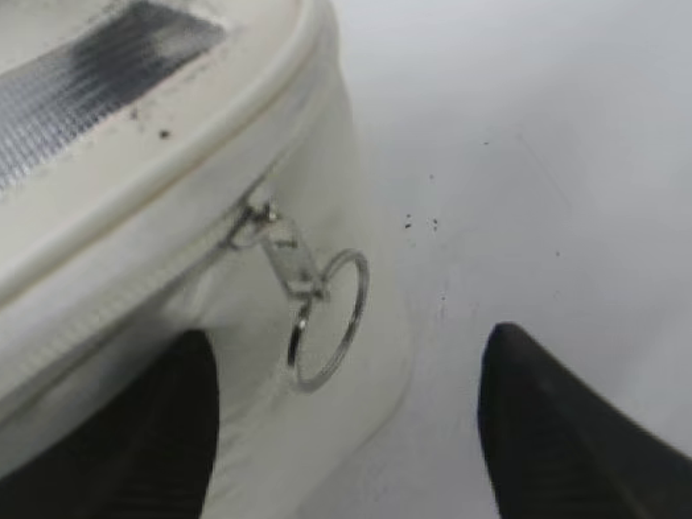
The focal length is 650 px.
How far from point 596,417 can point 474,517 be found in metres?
0.117

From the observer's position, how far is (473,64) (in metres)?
0.254

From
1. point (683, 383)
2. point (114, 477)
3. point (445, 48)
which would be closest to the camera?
point (114, 477)

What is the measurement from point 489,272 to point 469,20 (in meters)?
0.111

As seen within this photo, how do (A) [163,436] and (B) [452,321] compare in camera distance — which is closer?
(A) [163,436]

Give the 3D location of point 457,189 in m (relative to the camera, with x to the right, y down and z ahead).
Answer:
(0.040, -0.025, 0.234)

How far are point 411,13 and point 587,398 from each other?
21.8cm

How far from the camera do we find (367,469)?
20.1 centimetres

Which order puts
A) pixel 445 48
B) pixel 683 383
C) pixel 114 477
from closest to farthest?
pixel 114 477
pixel 683 383
pixel 445 48

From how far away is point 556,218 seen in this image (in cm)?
22.1

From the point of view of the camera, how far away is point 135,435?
8.5cm

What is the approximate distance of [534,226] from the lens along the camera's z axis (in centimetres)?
22.2

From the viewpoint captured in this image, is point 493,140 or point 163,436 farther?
point 493,140

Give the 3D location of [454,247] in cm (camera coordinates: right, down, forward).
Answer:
(3.8, -0.4, 22.5)

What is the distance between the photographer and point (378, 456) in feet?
0.663

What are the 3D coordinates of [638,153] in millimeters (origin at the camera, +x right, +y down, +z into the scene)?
(102, -37, 224)

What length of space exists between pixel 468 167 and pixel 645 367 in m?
0.090

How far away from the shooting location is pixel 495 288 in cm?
21.6

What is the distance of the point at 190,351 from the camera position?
10.7cm

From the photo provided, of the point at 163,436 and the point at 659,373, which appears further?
the point at 659,373

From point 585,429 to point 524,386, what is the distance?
0.013 m

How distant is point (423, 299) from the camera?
0.219 meters

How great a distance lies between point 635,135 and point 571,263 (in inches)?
2.15
